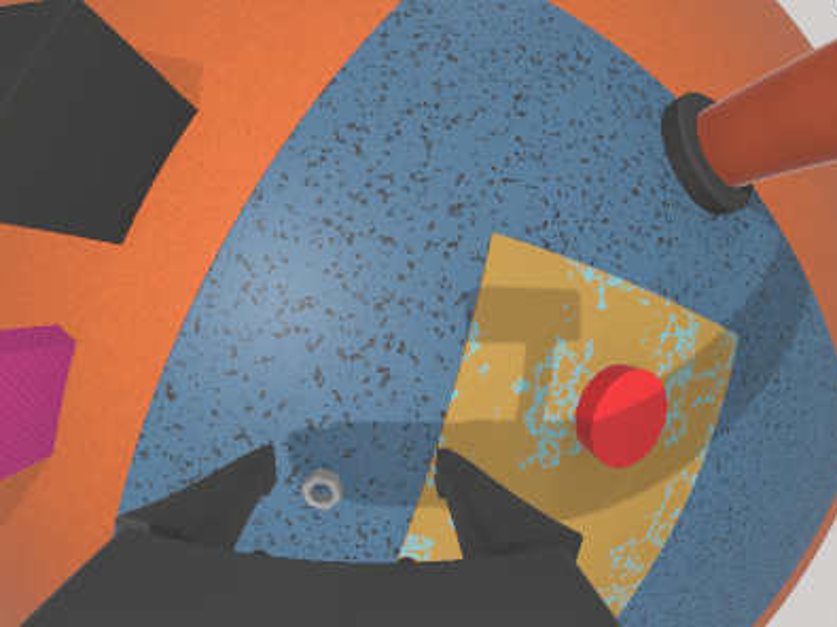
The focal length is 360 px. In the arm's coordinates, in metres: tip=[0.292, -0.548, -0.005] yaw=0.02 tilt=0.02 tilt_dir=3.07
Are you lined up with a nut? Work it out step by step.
Nut: at (323, 496)
Spot straight below the gripper: (358, 445)
Error right in the image ≈ -0.020 m
Error up in the image ≈ -0.031 m
Image right, in the arm's axes = (cos(yaw), sin(yaw)) = (cos(0.02), sin(0.02)) = (1.000, 0.020)
Image up, in the arm's axes = (-sin(yaw), cos(yaw)) = (-0.020, 1.000)
Move = error right × image right + error up × image up = -0.020 × (1.000, 0.020) + (-0.031) × (-0.020, 1.000) = (-0.019, -0.031) m
New position = tip + move = (0.292, -0.548) + (-0.019, -0.031) = (0.273, -0.579) m
Distance to move = √((-0.019)² + (-0.031)²) = 0.036 m
Lined up (within 0.02 m)? 0.036 ≥ 0.02, so no
